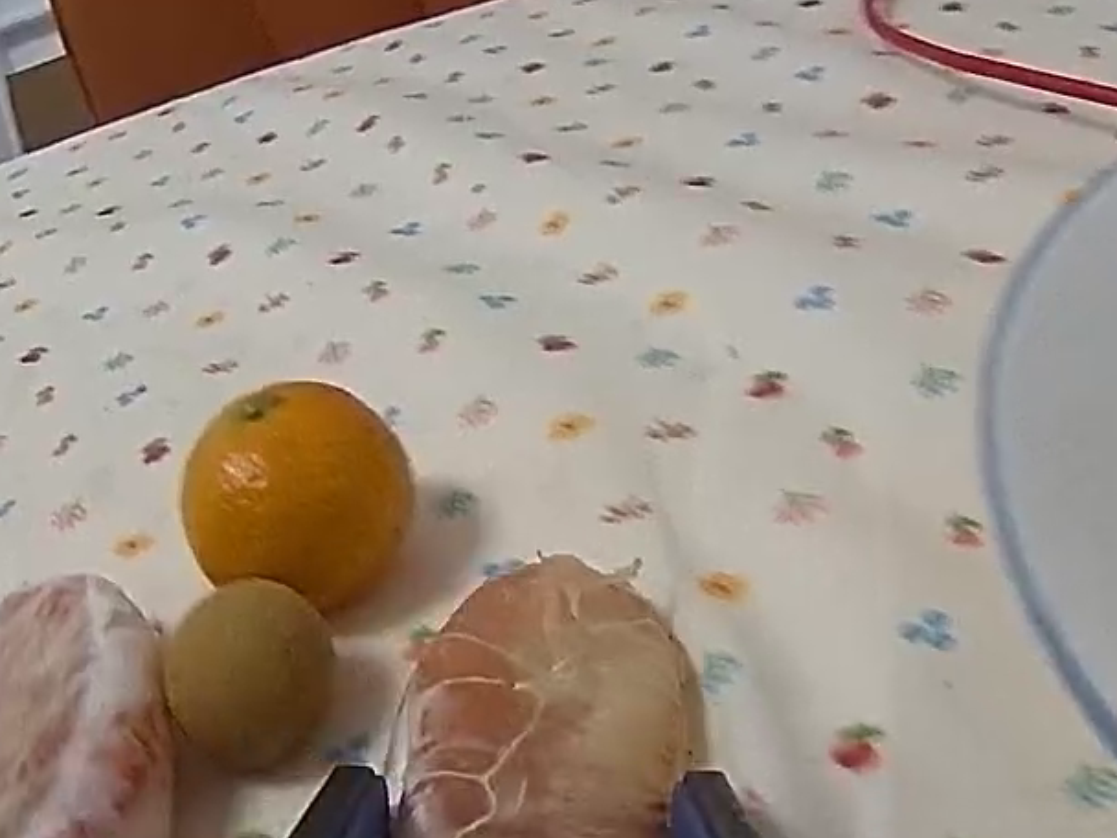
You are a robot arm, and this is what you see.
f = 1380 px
In reality, the brownish-green fruit at 247,668 is 2.7 cm wide.
Looking through the camera, the brownish-green fruit at 247,668 is about 19.6 cm away.
